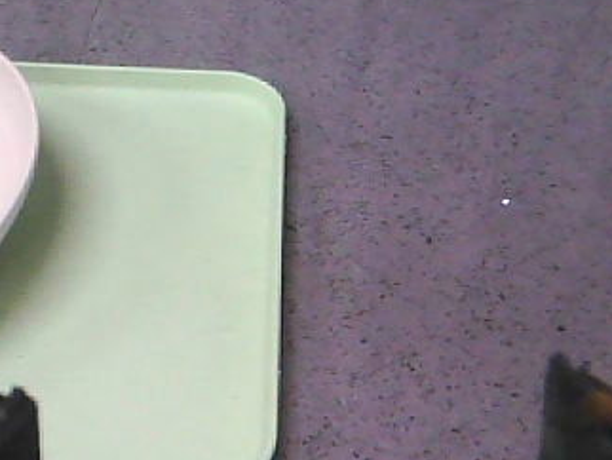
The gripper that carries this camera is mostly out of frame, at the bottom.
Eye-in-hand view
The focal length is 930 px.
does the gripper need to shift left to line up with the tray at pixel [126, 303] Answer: Yes
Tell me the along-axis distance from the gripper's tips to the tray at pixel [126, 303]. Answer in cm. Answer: Approx. 25.2 cm
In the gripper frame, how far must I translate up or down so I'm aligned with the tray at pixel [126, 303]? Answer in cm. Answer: Down: 10.8 cm
